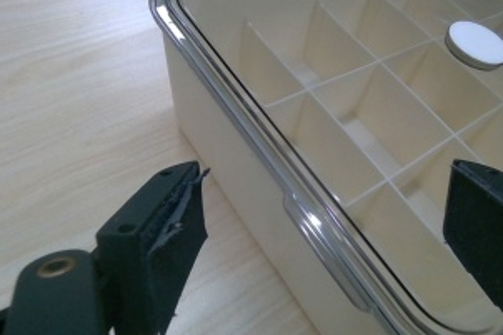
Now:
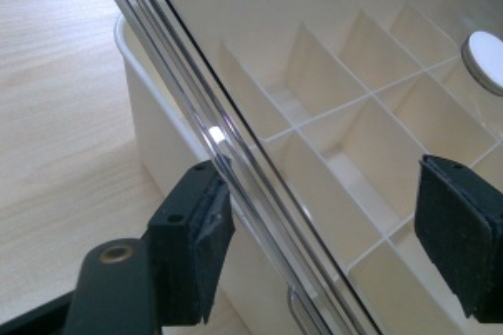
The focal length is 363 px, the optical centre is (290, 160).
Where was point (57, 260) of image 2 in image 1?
[114, 204]
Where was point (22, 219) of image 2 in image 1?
[86, 171]
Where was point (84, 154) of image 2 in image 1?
[132, 121]
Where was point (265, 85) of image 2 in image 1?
[286, 61]
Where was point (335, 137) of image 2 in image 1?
[349, 103]
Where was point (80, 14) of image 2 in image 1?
[125, 6]
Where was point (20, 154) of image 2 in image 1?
[82, 121]
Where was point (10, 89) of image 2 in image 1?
[72, 70]
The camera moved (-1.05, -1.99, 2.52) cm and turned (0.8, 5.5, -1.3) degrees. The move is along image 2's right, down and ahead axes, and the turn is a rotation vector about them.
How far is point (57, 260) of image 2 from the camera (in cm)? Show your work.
Match in image 1: (114, 204)
Lens distortion: small
Corrected for the turn = (114, 204) rotated by (-0.8, -5.5, 1.3) degrees = (67, 207)
Parallax in y = 207 - 260 = -53 px
Pixels from centre = 207 - 160 = 47 px
Depth = (focal length × move down - pixels from centre × move ahead) / parallax = (363 × (-1.99) - 47 × 2.52) / (-53) = (-722.37 - 118.44) / (-53) = -840.81 / (-53) = 15.9 cm
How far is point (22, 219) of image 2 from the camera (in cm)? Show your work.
Match in image 1: (86, 171)
Lens distortion: small
Corrected for the turn = (86, 171) rotated by (-0.8, -5.5, 1.3) degrees = (37, 172)
Parallax in y = 172 - 219 = -47 px
Pixels from centre = 172 - 160 = 12 px
Depth = (focal length × move down - pixels from centre × move ahead) / parallax = (363 × (-1.99) - 12 × 2.52) / (-47) = (-722.37 - 30.24) / (-47) = -752.61 / (-47) = 16.0 cm
